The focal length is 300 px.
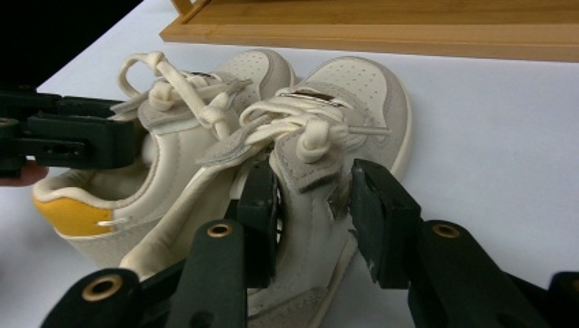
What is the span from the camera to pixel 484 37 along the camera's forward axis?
17.7 centimetres

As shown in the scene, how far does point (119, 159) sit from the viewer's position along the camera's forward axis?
0.12 meters

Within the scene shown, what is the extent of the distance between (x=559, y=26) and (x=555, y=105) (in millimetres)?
53

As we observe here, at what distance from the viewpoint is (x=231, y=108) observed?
12.6 cm

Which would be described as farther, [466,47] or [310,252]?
[466,47]

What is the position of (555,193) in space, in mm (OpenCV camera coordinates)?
(112, 12, 124)

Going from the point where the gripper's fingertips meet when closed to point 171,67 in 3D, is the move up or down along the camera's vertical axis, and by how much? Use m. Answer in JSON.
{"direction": "up", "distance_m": 0.043}

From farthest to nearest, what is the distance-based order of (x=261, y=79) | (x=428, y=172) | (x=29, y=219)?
(x=29, y=219), (x=261, y=79), (x=428, y=172)

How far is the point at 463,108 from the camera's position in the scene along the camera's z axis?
0.16 meters

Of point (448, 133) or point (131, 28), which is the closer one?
point (448, 133)

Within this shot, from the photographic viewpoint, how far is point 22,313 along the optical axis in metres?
0.17

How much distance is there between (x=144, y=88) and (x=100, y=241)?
0.739 ft

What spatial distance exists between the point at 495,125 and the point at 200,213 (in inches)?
5.87

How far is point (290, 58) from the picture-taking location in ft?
0.80

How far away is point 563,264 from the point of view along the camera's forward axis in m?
0.11

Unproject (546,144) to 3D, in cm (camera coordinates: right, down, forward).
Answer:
(12.0, -0.9, 13.7)

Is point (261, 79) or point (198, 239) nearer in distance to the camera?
point (198, 239)

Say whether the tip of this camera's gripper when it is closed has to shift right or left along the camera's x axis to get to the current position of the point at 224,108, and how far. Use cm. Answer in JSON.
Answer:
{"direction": "left", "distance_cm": 3.4}

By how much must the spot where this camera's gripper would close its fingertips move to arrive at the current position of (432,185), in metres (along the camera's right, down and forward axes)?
(0.060, 0.004, 0.030)

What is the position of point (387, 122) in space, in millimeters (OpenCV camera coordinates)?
(45, -19, 135)

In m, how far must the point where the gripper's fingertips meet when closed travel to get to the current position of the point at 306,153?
0.03

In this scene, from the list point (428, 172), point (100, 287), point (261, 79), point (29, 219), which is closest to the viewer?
point (100, 287)

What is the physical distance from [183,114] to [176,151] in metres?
0.01

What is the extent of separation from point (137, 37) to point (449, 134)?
0.39 metres

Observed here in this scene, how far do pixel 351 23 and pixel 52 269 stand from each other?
0.895ft

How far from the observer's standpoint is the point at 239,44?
0.28 metres

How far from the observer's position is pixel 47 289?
0.18m
